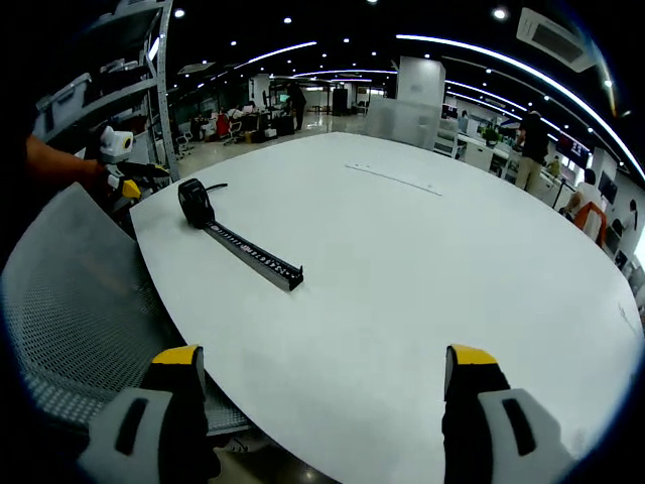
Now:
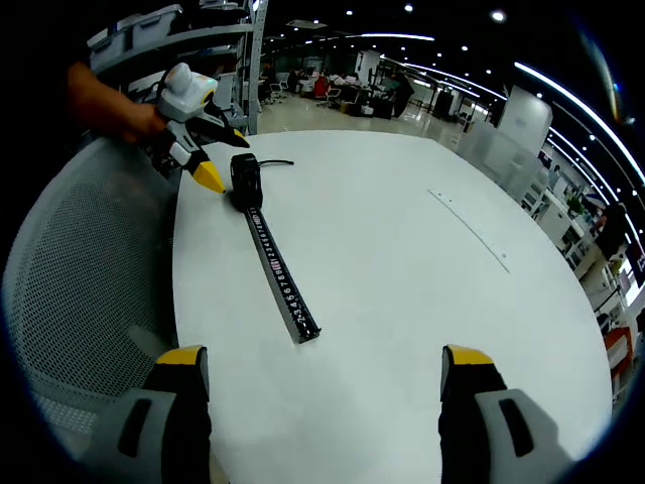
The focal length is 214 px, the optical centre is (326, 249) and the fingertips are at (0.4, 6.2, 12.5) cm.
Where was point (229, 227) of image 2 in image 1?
[194, 242]
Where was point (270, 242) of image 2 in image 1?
[234, 236]
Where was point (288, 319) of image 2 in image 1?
[273, 277]
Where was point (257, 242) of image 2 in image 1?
[223, 242]
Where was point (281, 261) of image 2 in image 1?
[249, 243]
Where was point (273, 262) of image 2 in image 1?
[243, 247]
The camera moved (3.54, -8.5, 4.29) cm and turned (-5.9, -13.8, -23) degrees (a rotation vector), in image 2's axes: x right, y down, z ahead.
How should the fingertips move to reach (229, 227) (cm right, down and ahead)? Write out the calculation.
In image 1: (194, 242)
Lens distortion: too large to triangulate
Depth: about 31.8 cm
Right of the camera: about -15.6 cm
Down from the camera: about -3.5 cm
From the fingertips = (right, down, depth) - fingertips = (-15.6, -3.5, 31.8) - (0.4, 6.2, 12.5) = (-16.0, -9.7, 19.3) cm
Would closing now pinch that exact spot? no
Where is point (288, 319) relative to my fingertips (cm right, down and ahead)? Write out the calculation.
In image 1: (273, 277)
Lens distortion: small
Corrected for the turn = (273, 277) rotated by (5.9, 13.8, 23) degrees = (322, 243)
Disparity in y = 243 - 319 = -76 px
Pixels from centre = 243 - 249 = -6 px
Depth = (focal length * move down - pixels from centre * move ahead) / disparity = (214 * (-8.5) - (-6) * 4.29) / (-76) = (-1819 - (-25.74)) / (-76) = -1793.26 / (-76) = 23.6 cm
Right of the camera: about -4.4 cm
Down from the camera: about 8.1 cm
From the fingertips = (right, down, depth) - fingertips = (-4.4, 8.1, 23.6) - (0.4, 6.2, 12.5) = (-4.8, 1.9, 11.1) cm
Would closing now pinch that exact spot? no
